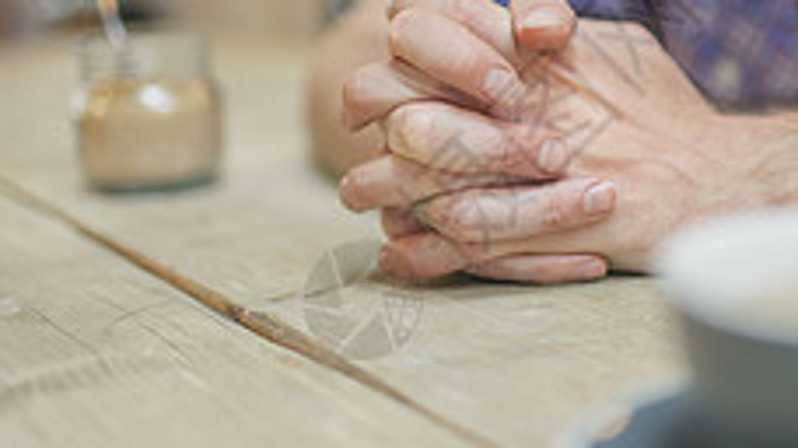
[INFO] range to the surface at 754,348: 48.9 cm
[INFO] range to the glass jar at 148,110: 91.8 cm
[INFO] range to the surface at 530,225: 72.6 cm
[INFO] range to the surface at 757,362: 49.0 cm
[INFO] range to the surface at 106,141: 91.5 cm
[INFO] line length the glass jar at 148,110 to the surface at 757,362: 48.1 cm
